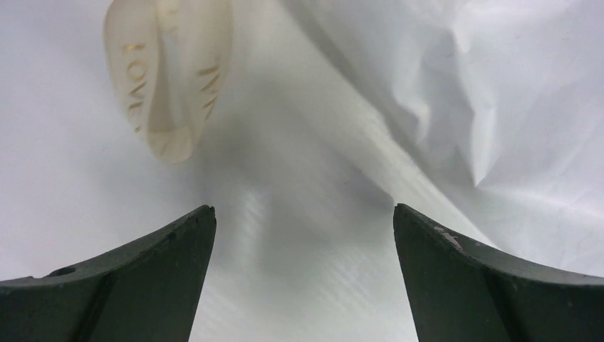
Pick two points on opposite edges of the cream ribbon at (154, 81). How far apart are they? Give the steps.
True span ~ 5.1 cm
Opposite edges: (112, 81), (222, 81)
Span in pixels = 222 - 112 = 110 px
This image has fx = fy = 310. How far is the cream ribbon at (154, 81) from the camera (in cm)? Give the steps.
Distance = focal length * true span / span in pixels = 310 * 5.1 / 110 = 14.4 cm
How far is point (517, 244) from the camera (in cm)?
15.3
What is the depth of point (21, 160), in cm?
14.6
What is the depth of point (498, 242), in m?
0.153
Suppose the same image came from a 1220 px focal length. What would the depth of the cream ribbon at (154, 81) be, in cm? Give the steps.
Distance = focal length * true span / span in pixels = 1220 * 5.1 / 110 = 56.6 cm
